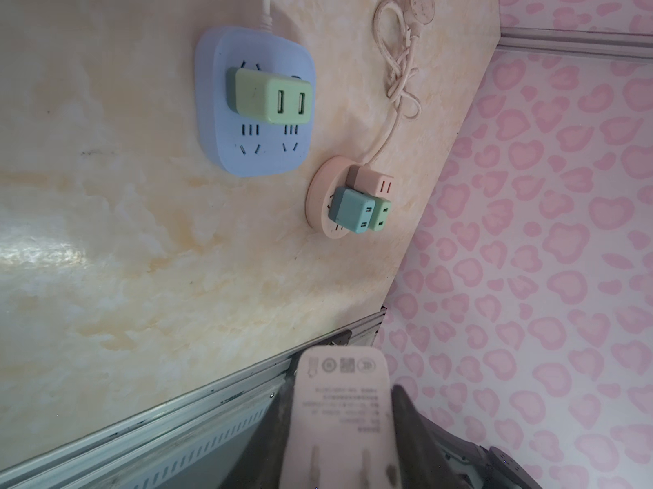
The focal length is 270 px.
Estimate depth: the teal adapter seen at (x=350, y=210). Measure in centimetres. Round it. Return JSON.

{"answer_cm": 32}

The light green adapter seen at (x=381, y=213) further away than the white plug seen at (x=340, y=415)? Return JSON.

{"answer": true}

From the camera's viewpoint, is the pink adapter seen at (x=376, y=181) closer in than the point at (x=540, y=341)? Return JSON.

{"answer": true}

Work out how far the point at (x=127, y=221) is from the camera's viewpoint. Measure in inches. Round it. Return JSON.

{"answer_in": 8}

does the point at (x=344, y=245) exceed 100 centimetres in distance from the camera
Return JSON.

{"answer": false}

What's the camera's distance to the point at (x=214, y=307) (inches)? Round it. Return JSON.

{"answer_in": 12}

